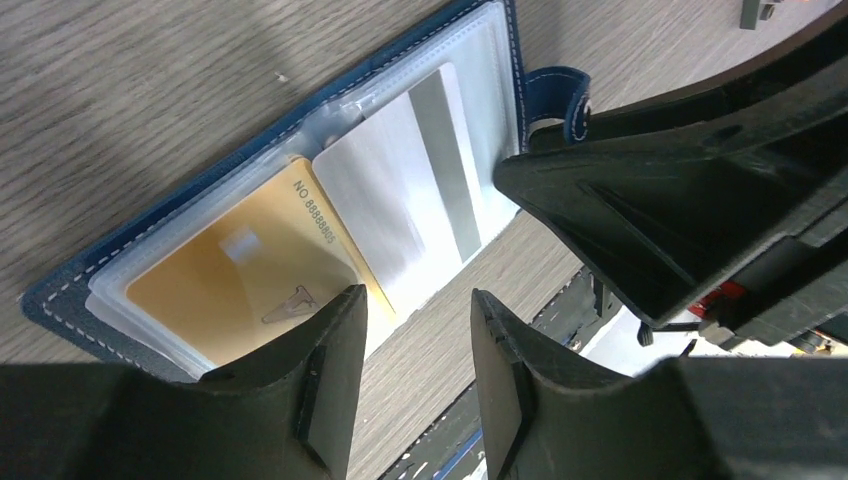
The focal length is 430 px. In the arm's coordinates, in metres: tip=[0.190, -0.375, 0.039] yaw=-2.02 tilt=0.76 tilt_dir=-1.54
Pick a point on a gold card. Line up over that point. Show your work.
Gold card: pixel (272, 260)
Spot straight below the gripper: (391, 276)
Offset right in the picture ≈ -0.042 m
Offset up in the picture ≈ 0.024 m
Picture right, in the arm's axes = (cos(yaw), sin(yaw)) = (cos(-2.02), sin(-2.02)) = (-0.434, -0.901)
Picture up, in the arm's axes = (-sin(yaw), cos(yaw)) = (0.901, -0.434)
Move = offset right × picture right + offset up × picture up = -0.042 × (-0.434, -0.901) + 0.024 × (0.901, -0.434) = (0.040, 0.027) m
New position = tip + move = (0.190, -0.375) + (0.040, 0.027) = (0.230, -0.348) m
Length of the move = √(0.040² + 0.027²) = 0.048 m
Lined up before moving (within 0.02 m)? 0.048 ≥ 0.02, so no
